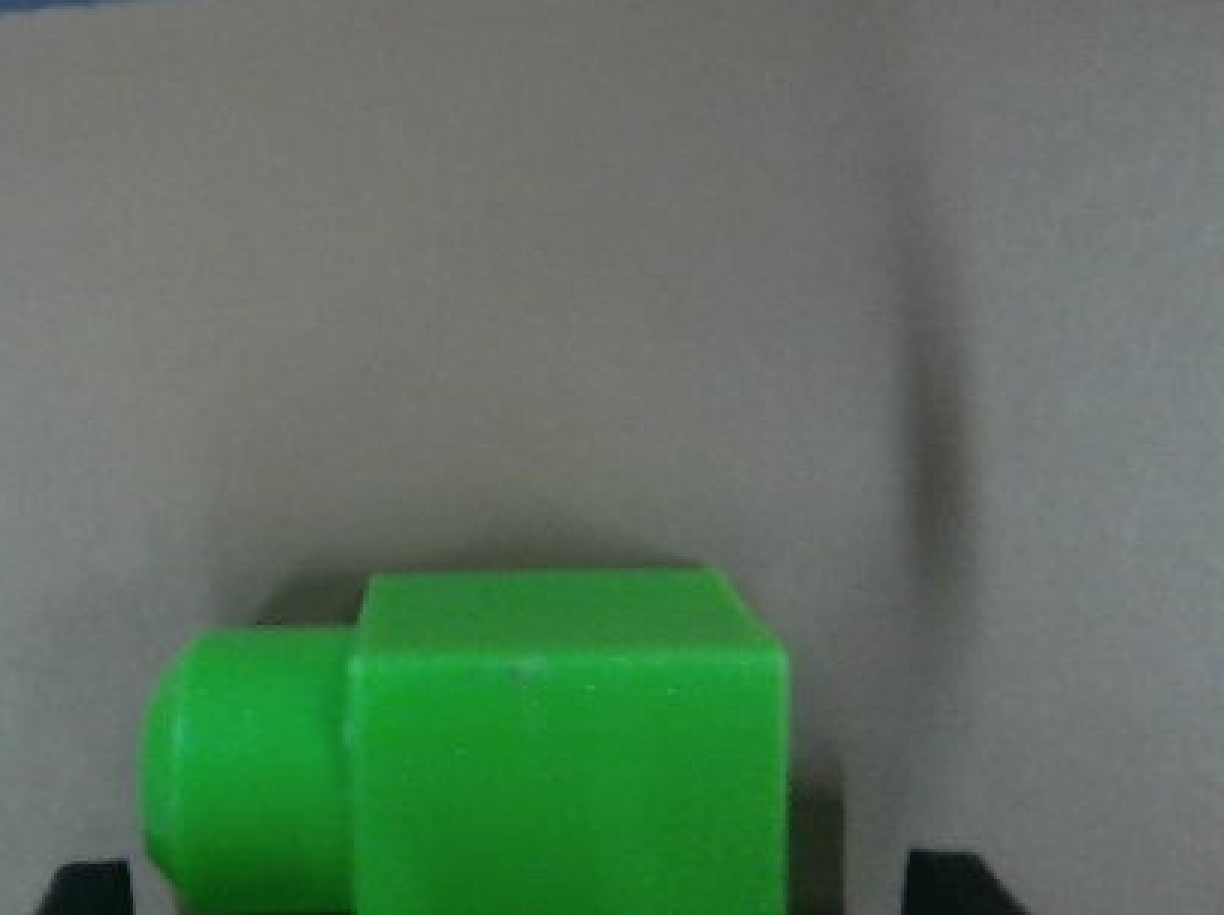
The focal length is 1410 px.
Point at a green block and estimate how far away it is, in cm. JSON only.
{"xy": [518, 774], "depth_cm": 12.1}
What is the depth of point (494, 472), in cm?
15.0
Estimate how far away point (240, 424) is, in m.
0.150
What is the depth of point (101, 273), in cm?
14.8
